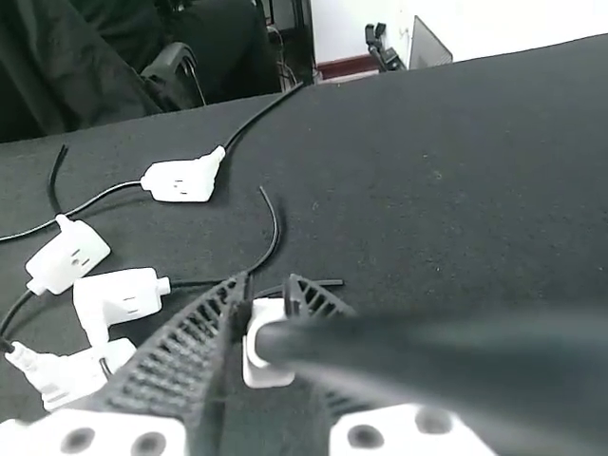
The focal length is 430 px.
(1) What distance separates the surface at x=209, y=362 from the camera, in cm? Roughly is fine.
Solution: approximately 9 centimetres
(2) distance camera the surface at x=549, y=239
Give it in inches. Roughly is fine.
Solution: approximately 11 inches
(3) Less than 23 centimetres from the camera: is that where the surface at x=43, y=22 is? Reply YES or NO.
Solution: NO
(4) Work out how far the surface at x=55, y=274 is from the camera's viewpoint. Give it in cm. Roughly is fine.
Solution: approximately 30 centimetres
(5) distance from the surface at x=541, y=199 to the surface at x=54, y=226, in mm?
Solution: approximately 365 millimetres
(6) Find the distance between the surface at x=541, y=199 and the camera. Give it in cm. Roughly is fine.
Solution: approximately 29 centimetres
